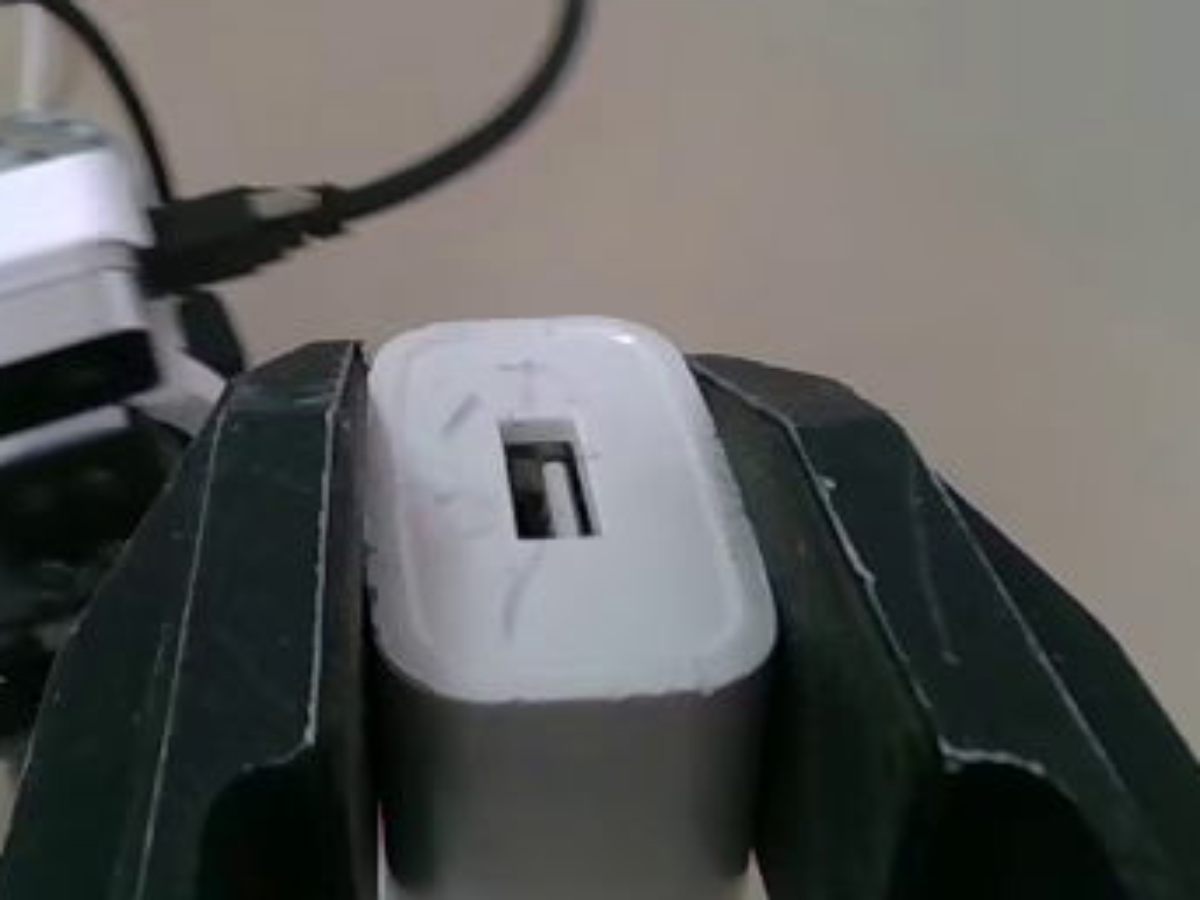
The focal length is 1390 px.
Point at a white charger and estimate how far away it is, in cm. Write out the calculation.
Pixel: (568, 590)
Edge pixels: (384, 689), (762, 684)
Span in pixels = sqrt((762 - 384)^2 + (689 - 684)^2) = 378 px
Real span ≈ 2.0 cm
Depth = focal length * real span / span in pixels = 1390 * 2.0 / 378 = 7.4 cm
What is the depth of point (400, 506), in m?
0.081
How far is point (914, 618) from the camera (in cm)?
6.5
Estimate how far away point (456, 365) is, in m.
0.092
